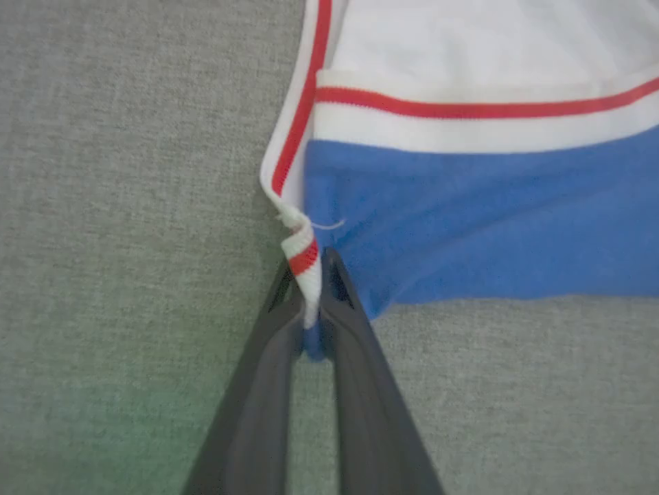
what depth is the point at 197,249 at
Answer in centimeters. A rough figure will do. The camera is 10 cm from the point at 197,249.
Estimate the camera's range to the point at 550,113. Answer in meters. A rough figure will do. It's 0.12 m away.
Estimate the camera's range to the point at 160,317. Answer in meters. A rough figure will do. It's 0.09 m away.
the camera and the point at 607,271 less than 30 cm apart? Yes
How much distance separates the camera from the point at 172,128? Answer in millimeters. I'd estimate 96 mm.
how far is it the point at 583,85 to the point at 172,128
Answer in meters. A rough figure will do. Around 0.14 m.
